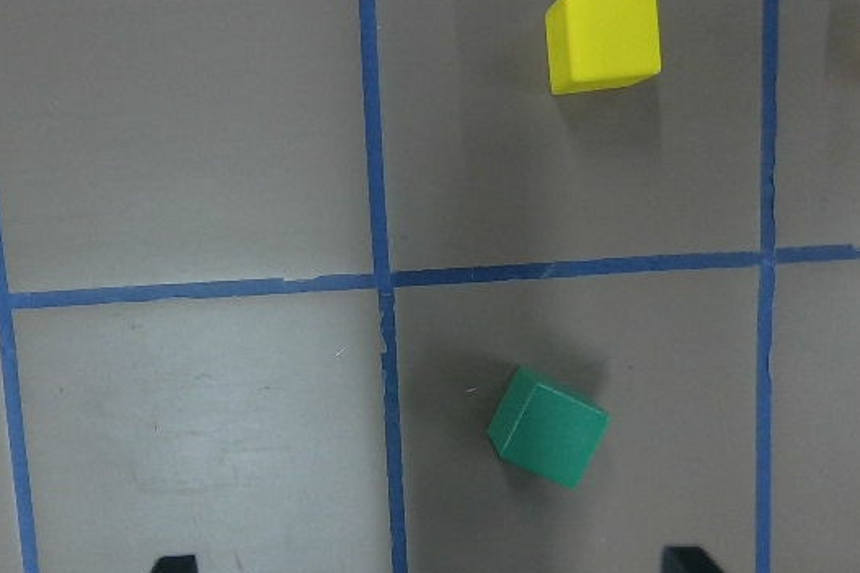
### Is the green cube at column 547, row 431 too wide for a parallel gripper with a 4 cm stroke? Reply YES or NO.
YES.

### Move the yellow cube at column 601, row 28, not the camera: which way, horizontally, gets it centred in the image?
Left.

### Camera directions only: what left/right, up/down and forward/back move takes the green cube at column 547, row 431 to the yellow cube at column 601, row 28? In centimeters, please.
Right: 2.4 cm, up: 22.5 cm, back: 2.4 cm.

